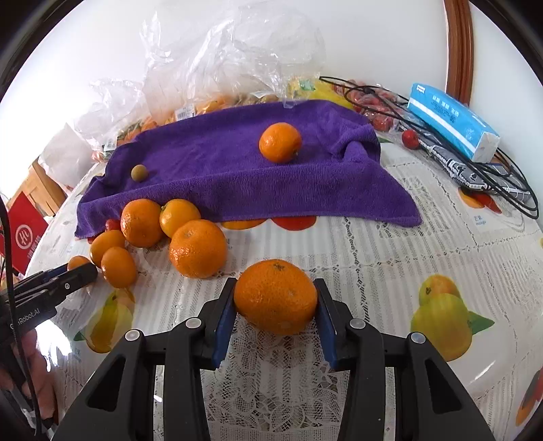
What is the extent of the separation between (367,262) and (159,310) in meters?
0.15

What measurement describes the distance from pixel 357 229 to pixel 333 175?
0.04 metres

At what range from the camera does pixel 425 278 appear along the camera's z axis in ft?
0.38

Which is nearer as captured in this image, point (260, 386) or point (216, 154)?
point (260, 386)

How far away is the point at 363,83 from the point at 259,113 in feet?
0.82

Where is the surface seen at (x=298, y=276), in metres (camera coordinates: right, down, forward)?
(0.011, 0.022, 0.098)

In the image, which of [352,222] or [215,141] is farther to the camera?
[215,141]

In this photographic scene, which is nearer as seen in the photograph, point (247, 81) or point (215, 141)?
point (215, 141)

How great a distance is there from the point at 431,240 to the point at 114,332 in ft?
0.86

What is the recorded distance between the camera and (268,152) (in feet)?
0.65

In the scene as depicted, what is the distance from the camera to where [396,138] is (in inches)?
9.62

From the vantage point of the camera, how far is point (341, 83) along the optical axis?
34.1cm

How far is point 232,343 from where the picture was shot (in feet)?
0.35

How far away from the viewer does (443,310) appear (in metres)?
0.10

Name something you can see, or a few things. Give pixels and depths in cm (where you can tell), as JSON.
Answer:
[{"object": "blue tissue pack", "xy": [451, 122]}, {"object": "fruit-print tablecloth", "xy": [407, 271], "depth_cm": 12.2}, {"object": "dimpled mandarin", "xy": [276, 297], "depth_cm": 8.9}]

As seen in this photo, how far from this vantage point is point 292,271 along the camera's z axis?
0.10 m

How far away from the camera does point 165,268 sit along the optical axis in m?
0.15

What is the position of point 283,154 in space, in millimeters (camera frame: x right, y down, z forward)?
(7, -74, 193)
